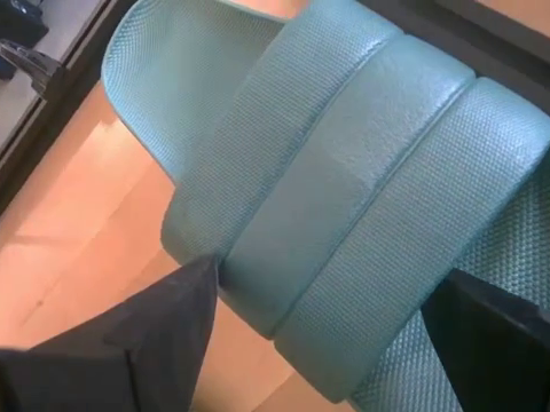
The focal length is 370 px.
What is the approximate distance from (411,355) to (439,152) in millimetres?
57

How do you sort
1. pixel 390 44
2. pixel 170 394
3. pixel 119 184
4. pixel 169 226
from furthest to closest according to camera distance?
1. pixel 119 184
2. pixel 169 226
3. pixel 390 44
4. pixel 170 394

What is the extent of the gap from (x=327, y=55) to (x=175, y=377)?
0.08m

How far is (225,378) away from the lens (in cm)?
16.8

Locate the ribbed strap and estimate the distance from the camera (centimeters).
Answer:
(362, 195), 9.0 centimeters

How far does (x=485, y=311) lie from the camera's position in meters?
0.07

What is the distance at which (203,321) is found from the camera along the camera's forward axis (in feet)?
0.29

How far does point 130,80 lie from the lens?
0.16m

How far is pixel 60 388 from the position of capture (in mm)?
41

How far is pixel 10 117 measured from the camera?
2.40 metres

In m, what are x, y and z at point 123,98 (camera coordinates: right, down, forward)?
(-0.063, -0.044, 0.156)

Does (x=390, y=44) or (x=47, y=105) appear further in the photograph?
(x=47, y=105)

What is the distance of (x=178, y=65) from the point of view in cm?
15.0

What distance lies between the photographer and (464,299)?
0.08 metres

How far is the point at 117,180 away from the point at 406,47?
0.20 meters

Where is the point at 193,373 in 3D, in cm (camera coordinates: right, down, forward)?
(-1.8, 3.7, 8.2)

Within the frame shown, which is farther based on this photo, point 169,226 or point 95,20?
point 95,20

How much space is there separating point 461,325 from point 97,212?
8.79 inches
